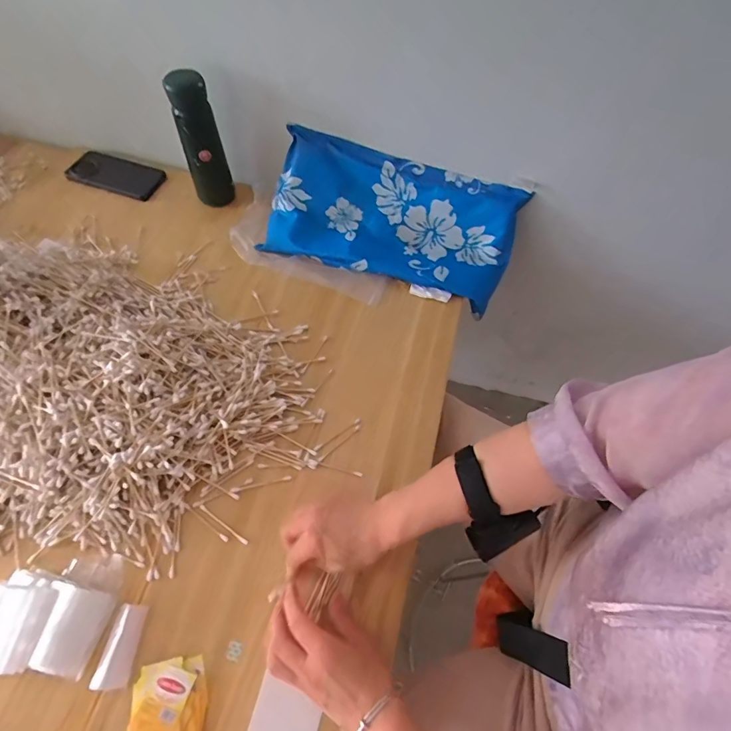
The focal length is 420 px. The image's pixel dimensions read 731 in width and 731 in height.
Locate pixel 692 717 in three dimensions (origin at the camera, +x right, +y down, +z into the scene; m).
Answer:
(0.151, 0.162, 0.193)

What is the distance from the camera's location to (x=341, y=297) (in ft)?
1.956

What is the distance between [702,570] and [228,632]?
1.302 feet

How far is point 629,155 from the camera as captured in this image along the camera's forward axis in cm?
36.0

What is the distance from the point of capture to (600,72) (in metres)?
0.273

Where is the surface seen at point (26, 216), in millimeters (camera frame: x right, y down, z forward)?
(-519, -229, 642)

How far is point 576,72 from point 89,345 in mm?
539

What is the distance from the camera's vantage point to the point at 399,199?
60.5cm

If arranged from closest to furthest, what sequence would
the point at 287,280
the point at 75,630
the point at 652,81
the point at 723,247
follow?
the point at 652,81, the point at 75,630, the point at 723,247, the point at 287,280

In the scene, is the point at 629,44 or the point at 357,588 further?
the point at 357,588

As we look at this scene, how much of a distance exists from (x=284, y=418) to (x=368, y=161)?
378 mm

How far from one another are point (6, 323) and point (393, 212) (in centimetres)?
50.2

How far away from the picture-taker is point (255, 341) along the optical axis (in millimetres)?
557

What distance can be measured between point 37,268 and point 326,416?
1.357 feet

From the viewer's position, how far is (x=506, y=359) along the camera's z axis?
849mm

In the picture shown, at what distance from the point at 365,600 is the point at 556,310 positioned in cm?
50.8

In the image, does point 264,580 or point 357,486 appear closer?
point 264,580

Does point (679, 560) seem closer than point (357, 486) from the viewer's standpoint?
Yes

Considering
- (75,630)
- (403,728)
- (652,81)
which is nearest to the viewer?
(652,81)

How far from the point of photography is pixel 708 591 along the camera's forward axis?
0.652 ft

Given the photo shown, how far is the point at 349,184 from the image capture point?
2.011 ft

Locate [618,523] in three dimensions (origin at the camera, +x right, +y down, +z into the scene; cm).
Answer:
(17.8, 11.1, 29.6)

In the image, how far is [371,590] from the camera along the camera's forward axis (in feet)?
1.359
